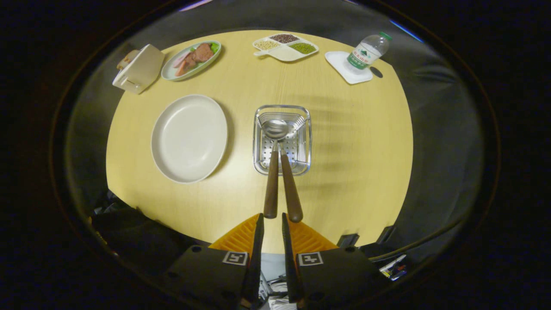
Input: Tell me the distance between the camera and the plate @ (189, 137). Report lengths in cm.
Output: roughly 26.9 centimetres
Input: How far apart, point to point, are point (221, 97) and the plate @ (189, 137) in cm?
Output: roughly 12.8 centimetres
Input: Estimate how far from the lens point (196, 110) is. Report lengths in cm.
Output: roughly 26.8 centimetres
Input: Compare the depth of point (226, 127) and point (376, 117); which is closer to the camera?
Output: point (226, 127)
